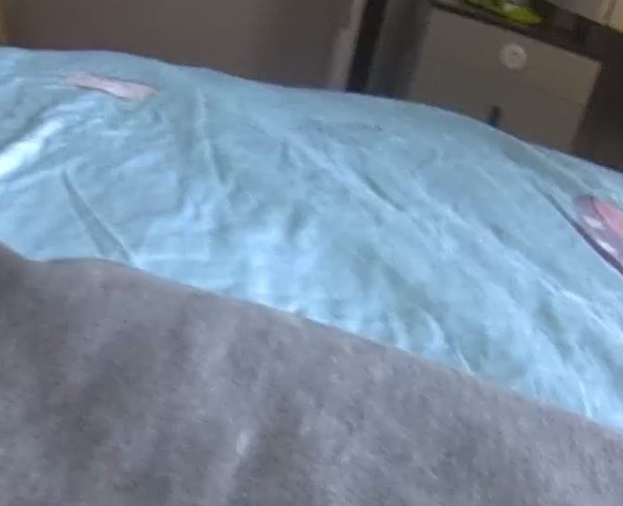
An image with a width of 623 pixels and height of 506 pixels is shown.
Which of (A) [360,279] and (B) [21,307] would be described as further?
(A) [360,279]

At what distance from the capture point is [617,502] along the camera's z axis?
206 mm

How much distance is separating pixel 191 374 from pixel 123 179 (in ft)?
0.682

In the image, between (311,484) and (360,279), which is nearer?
(311,484)

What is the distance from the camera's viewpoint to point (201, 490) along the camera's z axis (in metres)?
0.189

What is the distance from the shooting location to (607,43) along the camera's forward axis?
4.637 feet

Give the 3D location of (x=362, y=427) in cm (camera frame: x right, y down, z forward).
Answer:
(1.6, 5.4, 20.9)

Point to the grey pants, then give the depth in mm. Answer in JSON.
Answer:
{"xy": [45, 420], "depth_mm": 197}

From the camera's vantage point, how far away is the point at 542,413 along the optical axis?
226 millimetres

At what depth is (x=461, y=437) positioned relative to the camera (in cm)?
21.3

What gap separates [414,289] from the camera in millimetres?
340

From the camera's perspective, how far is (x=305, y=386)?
215 mm

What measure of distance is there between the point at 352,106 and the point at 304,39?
1.256m

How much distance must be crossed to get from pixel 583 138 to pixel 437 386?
1473mm

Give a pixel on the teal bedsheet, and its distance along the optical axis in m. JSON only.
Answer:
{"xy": [320, 192], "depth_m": 0.405}

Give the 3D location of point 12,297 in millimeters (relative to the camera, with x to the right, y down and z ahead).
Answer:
(-100, 12, 216)

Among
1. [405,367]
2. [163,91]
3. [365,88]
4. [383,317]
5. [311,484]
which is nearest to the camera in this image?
[311,484]

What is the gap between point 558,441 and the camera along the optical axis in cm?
21.8
